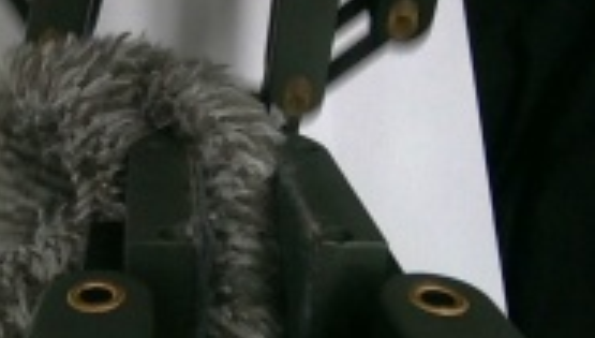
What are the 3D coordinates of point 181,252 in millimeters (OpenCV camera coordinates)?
(-12, 8, 70)

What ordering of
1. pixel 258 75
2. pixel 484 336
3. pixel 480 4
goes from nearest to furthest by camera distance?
pixel 484 336
pixel 258 75
pixel 480 4

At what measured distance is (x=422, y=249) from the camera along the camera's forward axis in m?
0.197

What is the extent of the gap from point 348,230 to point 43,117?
0.127ft

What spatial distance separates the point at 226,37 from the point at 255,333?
0.430 feet

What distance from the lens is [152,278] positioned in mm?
70

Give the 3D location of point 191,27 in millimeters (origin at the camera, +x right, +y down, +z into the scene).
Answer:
(-30, -40, 196)

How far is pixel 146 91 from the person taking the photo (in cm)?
8.3

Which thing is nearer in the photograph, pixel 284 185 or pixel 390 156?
pixel 284 185

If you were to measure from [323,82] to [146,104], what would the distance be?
0.052m

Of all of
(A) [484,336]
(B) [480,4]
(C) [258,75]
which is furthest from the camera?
(B) [480,4]

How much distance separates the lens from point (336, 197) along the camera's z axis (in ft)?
0.269

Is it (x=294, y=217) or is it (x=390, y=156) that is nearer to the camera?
(x=294, y=217)

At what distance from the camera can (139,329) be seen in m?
0.061

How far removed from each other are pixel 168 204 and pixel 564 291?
0.245 meters

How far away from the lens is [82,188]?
0.083m

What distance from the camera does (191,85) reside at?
83mm

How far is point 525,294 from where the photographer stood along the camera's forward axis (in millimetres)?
288

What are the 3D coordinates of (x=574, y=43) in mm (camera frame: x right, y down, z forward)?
(124, -58, 348)

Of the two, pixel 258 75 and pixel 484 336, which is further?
pixel 258 75

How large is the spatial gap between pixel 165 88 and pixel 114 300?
0.093ft

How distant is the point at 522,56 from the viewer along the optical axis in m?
0.344

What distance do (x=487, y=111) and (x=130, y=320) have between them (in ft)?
0.942
